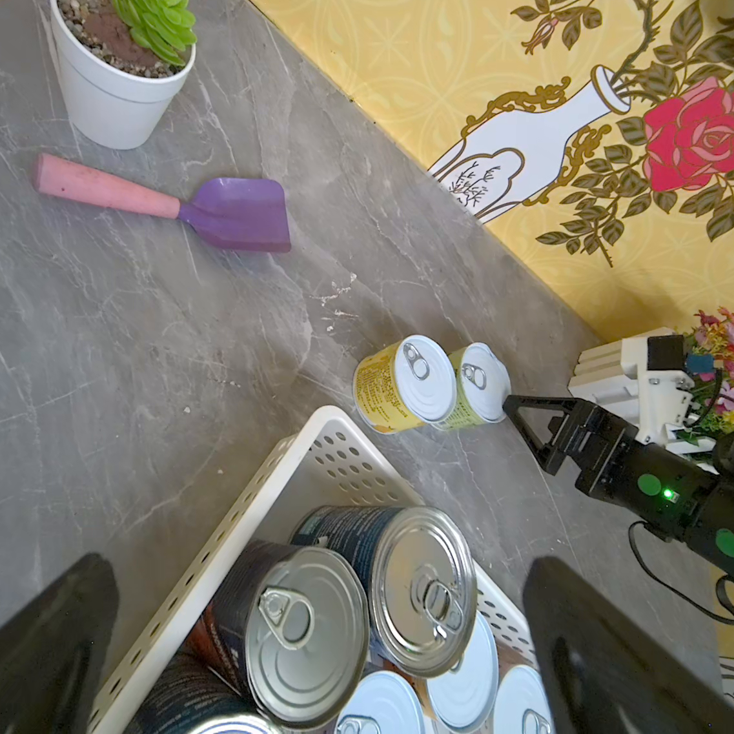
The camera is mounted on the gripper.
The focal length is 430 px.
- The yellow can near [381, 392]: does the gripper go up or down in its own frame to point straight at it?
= down
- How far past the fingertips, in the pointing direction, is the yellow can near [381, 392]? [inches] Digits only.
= 10.0
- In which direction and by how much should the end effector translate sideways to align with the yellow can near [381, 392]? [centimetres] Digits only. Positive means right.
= +6.0
